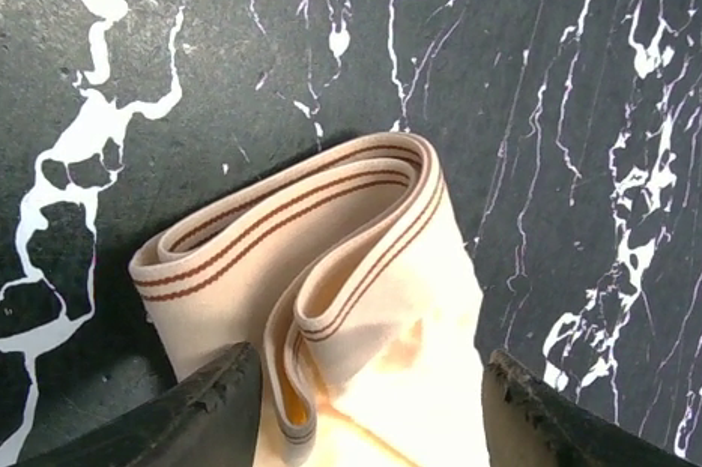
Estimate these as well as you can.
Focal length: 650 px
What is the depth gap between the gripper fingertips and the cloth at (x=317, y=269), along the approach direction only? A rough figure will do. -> 0.01m
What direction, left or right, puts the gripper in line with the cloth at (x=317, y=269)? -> Left
